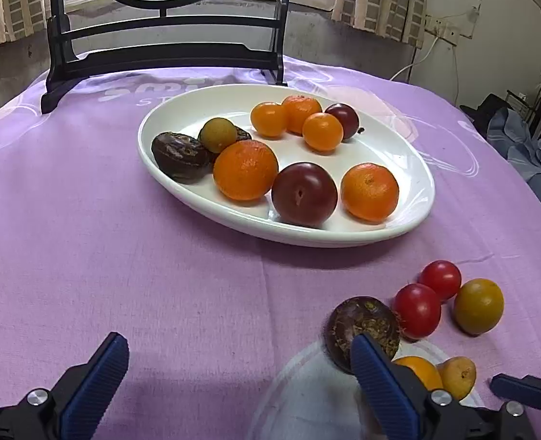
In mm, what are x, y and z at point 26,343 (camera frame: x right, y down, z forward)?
(-131, 63, 109)

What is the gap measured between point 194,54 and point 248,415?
17.65 inches

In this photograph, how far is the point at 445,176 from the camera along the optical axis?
308 mm

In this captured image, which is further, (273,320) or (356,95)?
(356,95)

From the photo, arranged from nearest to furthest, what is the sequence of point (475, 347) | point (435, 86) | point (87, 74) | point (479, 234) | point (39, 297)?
point (39, 297) < point (475, 347) < point (479, 234) < point (87, 74) < point (435, 86)

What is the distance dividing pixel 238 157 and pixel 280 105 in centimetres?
11.6

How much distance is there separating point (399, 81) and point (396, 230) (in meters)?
1.122

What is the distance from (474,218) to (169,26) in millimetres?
1035

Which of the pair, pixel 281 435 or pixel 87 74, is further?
pixel 87 74

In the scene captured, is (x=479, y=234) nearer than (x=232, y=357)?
No

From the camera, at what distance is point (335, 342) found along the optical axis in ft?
0.436

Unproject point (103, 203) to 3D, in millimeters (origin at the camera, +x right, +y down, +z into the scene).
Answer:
(-122, -15, 194)

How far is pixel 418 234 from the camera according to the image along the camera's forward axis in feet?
0.742

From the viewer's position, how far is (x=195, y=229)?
0.189 m

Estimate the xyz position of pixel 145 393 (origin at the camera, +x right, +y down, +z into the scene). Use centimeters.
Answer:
(-5.7, 8.0, 11.1)

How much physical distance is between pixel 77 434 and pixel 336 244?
0.486 ft

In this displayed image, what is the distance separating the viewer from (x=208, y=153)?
20.8cm

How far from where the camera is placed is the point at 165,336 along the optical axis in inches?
5.28

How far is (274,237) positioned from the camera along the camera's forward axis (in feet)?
0.531

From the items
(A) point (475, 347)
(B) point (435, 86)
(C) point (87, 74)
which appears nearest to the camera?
(A) point (475, 347)

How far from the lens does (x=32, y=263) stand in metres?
0.145

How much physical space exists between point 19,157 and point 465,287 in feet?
1.340

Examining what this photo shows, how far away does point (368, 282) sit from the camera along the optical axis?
0.594ft
